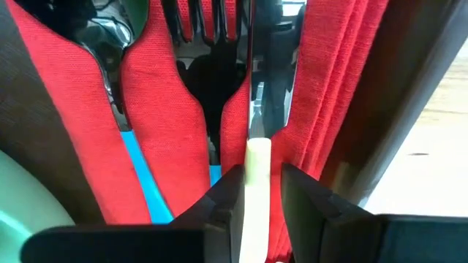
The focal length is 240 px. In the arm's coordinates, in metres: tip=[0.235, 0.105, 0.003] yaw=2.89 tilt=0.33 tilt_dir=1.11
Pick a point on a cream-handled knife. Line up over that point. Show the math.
Cream-handled knife: pixel (257, 157)
Where the gripper would land: (261, 172)
Error right in the picture ~ -0.002 m
Error up in the picture ~ 0.011 m
Picture right, in the arm's axes = (cos(yaw), sin(yaw)) = (cos(2.89), sin(2.89)) = (-0.969, 0.249)
Picture up, in the arm's axes = (-sin(yaw), cos(yaw)) = (-0.249, -0.969)
Move = error right * picture right + error up * picture up = -0.002 * (-0.969, 0.249) + 0.011 * (-0.249, -0.969) = (-0.001, -0.011) m
New position = tip + move = (0.235, 0.105) + (-0.001, -0.011) = (0.234, 0.094) m
Distance to move = sqrt((-0.001)**2 + (-0.011)**2) = 0.011 m
Lined up before the move (within 0.02 m)? 0.011 < 0.02, so yes
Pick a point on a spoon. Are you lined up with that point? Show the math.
Spoon: pixel (102, 36)
Where the gripper would land: (261, 172)
Error right in the picture ~ -0.057 m
Error up in the picture ~ 0.058 m
Picture right, in the arm's axes = (cos(yaw), sin(yaw)) = (cos(2.89), sin(2.89)) = (-0.969, 0.249)
Picture up, in the arm's axes = (-sin(yaw), cos(yaw)) = (-0.249, -0.969)
Move = error right * picture right + error up * picture up = -0.057 * (-0.969, 0.249) + 0.058 * (-0.249, -0.969) = (0.041, -0.070) m
New position = tip + move = (0.235, 0.105) + (0.041, -0.070) = (0.276, 0.035) m
Distance to move = sqrt(0.041**2 + (-0.070)**2) = 0.081 m
Lined up (within 0.02 m)? 0.081 >= 0.02, so no
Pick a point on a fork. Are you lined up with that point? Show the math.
Fork: pixel (197, 44)
Where the gripper would land: (261, 172)
Error right in the picture ~ -0.025 m
Error up in the picture ~ 0.056 m
Picture right, in the arm's axes = (cos(yaw), sin(yaw)) = (cos(2.89), sin(2.89)) = (-0.969, 0.249)
Picture up, in the arm's axes = (-sin(yaw), cos(yaw)) = (-0.249, -0.969)
Move = error right * picture right + error up * picture up = -0.025 * (-0.969, 0.249) + 0.056 * (-0.249, -0.969) = (0.010, -0.060) m
New position = tip + move = (0.235, 0.105) + (0.010, -0.060) = (0.245, 0.045) m
Distance to move = sqrt(0.010**2 + (-0.060)**2) = 0.061 m
Lined up (within 0.02 m)? 0.061 >= 0.02, so no
